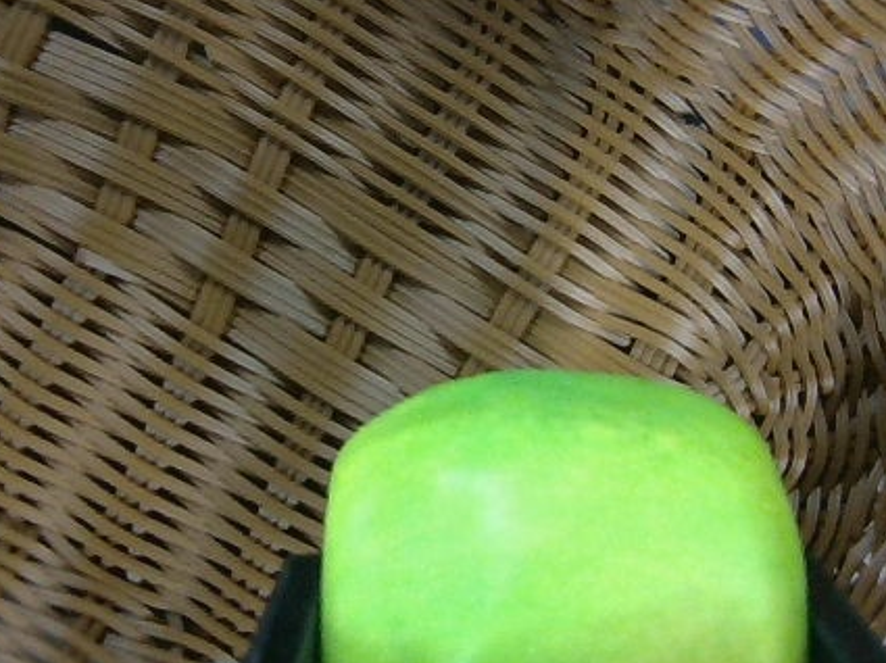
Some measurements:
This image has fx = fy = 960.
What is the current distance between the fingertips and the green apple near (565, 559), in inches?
Looks like 2 in.
